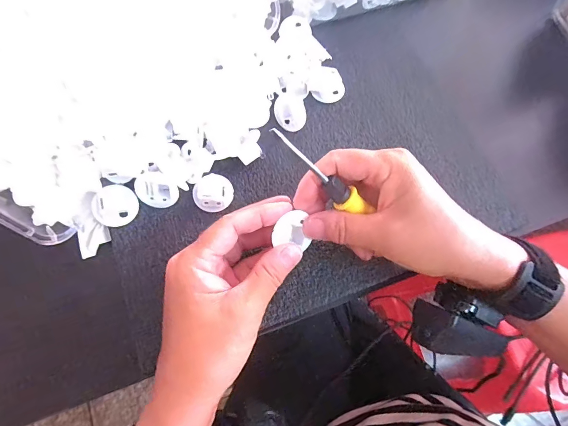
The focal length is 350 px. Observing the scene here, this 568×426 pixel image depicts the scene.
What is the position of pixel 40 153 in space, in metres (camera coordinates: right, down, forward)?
(-0.181, -0.044, 0.259)

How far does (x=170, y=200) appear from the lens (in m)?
0.28

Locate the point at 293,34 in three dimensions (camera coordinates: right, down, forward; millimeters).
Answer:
(9, -177, 347)

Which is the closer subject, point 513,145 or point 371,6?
point 371,6

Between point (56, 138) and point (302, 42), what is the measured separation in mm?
237

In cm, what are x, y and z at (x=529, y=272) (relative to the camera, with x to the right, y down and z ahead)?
(14.9, 3.6, 21.1)

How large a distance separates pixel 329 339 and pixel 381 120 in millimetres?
258

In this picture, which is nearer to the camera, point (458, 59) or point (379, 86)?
point (379, 86)

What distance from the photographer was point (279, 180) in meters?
0.30

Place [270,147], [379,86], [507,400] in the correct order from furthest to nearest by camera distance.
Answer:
[507,400] → [379,86] → [270,147]

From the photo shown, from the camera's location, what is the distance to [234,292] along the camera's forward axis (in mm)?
215

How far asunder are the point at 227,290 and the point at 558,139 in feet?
1.45

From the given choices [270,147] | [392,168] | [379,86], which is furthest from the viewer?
[379,86]

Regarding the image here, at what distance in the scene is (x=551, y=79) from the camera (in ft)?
1.35

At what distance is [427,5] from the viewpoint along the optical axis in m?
0.45

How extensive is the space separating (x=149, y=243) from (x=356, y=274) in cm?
17.0

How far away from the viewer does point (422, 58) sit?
0.49 m

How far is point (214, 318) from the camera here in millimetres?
206

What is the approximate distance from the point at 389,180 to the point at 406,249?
4.5 cm

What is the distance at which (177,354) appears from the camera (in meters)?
0.20

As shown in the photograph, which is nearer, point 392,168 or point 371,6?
point 392,168

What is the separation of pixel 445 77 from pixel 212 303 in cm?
46.3

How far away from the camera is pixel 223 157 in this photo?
11.60 inches
